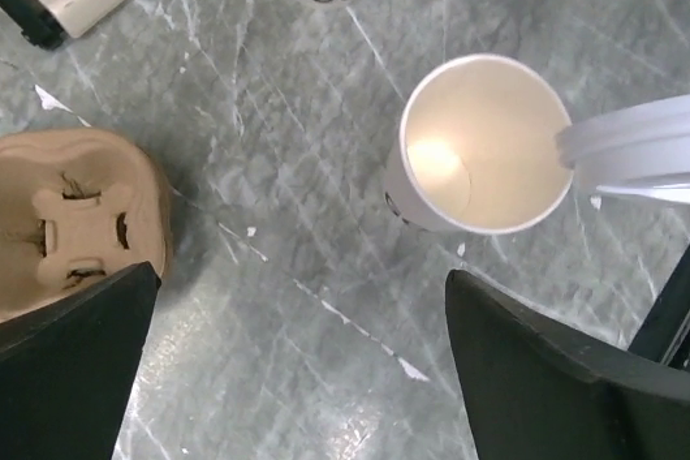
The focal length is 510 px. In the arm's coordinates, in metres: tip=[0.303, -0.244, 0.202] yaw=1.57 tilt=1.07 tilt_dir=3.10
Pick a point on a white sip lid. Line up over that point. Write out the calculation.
White sip lid: at (668, 150)
Going straight down, the gripper lands at: (288, 299)
Gap right in the picture ≈ 0.093 m
Gap up in the picture ≈ 0.032 m
Picture right, in the arm's axes = (cos(yaw), sin(yaw)) = (cos(1.57), sin(1.57)) = (0.001, 1.000)
Picture up, in the arm's axes = (-sin(yaw), cos(yaw)) = (-1.000, 0.001)
Move = gap right * picture right + gap up * picture up = 0.093 * (0.001, 1.000) + 0.032 * (-1.000, 0.001) = (-0.032, 0.093) m
Target = tip + move = (0.303, -0.244) + (-0.032, 0.093) = (0.271, -0.151) m
Distance to move = sqrt((-0.032)^2 + 0.093^2) = 0.098 m
Lined up already (within 0.02 m)? 0.098 >= 0.02, so no
